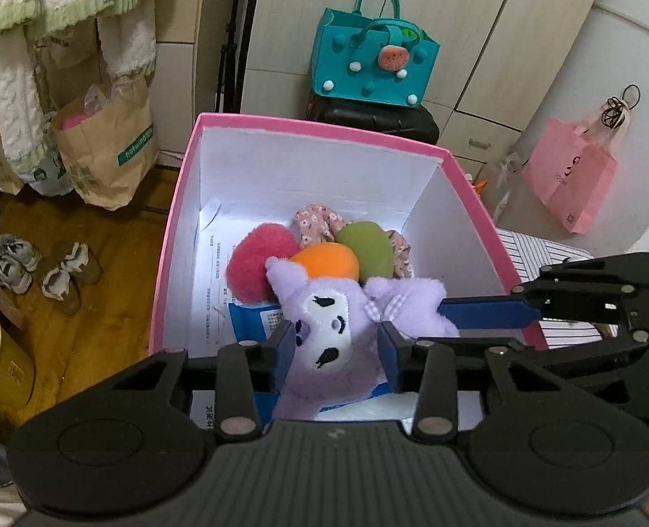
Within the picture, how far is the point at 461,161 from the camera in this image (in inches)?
47.57

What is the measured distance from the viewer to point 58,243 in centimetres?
88.1

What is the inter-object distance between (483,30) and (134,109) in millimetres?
1072

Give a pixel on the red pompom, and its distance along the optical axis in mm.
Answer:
(257, 264), 238 mm

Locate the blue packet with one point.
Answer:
[257, 321]

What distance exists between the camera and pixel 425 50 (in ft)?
2.226

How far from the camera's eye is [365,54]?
678 mm

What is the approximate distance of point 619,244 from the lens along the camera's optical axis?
26.40 inches

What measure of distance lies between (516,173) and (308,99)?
817mm

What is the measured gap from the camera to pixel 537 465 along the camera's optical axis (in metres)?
0.041

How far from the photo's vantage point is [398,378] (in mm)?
110

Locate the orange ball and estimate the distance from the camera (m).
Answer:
[328, 263], 0.220 m

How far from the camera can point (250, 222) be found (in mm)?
297

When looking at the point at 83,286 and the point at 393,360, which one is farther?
the point at 83,286

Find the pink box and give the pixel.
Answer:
[174,224]

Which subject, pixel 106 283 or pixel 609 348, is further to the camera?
pixel 106 283

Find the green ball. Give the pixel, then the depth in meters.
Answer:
[368,252], 0.247 meters

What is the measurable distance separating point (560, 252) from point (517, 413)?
483 millimetres

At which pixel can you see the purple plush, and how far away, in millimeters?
[325, 332], 153 millimeters

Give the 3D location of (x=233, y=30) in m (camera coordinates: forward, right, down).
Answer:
(0.900, -0.310, -0.773)

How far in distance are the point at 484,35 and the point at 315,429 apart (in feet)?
3.722

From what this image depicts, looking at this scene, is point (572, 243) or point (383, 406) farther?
point (572, 243)

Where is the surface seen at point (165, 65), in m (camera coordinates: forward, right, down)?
(0.877, -0.531, -0.642)
